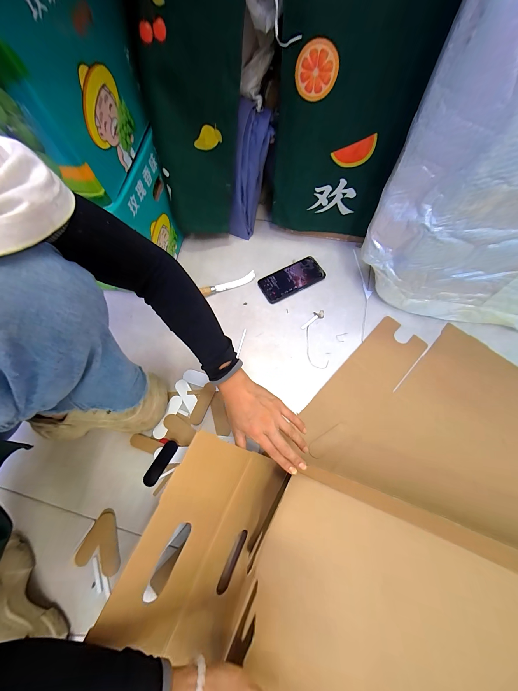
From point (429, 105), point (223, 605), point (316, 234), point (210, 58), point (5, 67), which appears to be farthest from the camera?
point (316, 234)

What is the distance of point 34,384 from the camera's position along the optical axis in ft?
0.685

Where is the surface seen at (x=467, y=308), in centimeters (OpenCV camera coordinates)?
(45.2, -8.1, 53.2)

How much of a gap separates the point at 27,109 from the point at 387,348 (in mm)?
697

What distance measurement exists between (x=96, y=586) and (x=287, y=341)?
559mm

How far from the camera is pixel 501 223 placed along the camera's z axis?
0.370 metres

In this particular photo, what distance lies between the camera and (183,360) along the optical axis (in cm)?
57.5

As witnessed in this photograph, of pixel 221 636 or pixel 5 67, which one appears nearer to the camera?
pixel 5 67

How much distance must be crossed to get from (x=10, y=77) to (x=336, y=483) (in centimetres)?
71.2

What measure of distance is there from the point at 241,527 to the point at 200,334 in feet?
1.036

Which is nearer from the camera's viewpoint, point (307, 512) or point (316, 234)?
point (307, 512)

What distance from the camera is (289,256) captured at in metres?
0.646

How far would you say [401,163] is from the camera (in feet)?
1.295

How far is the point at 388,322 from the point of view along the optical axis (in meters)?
0.578

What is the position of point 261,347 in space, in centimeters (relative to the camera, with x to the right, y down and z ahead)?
(0.5, 0.4, 57.1)

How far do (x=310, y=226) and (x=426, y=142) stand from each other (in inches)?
12.14

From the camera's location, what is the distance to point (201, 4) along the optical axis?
360 millimetres

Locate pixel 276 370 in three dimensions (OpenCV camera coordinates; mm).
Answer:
(39, 57, 546)

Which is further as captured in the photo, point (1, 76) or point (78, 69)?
point (78, 69)

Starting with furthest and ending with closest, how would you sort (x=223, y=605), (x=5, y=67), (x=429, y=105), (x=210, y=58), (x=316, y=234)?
(x=316, y=234) → (x=210, y=58) → (x=223, y=605) → (x=429, y=105) → (x=5, y=67)

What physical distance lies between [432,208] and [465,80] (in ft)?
0.464

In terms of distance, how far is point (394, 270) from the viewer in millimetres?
510

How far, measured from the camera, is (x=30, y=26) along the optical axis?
272 millimetres
